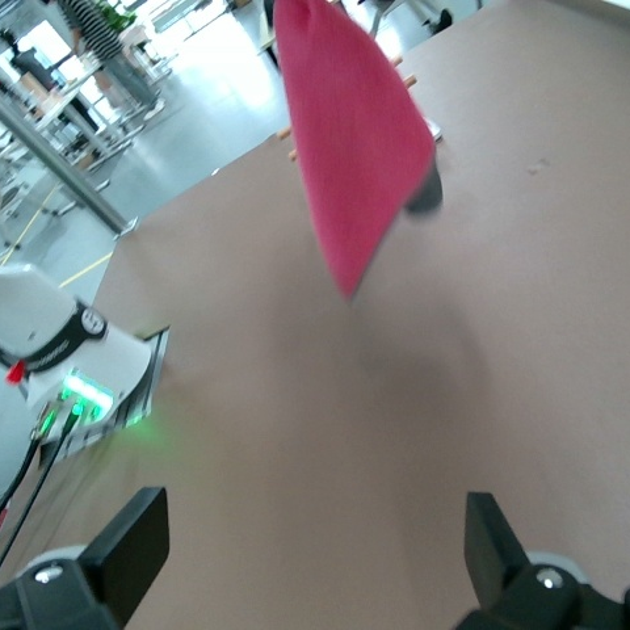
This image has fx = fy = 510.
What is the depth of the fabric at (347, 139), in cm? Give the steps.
True size ≈ 10.4 cm
Endpoints: (298, 152), (424, 121)
Size in pixels = sqrt((424 - 298)^2 + (152 - 121)^2) = 130 px
Distance from the camera = focal length * true size / size in pixels = 510 * 10.4 / 130 = 40.8 cm
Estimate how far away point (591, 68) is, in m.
0.748
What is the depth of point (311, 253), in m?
0.795
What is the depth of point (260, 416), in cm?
61.2
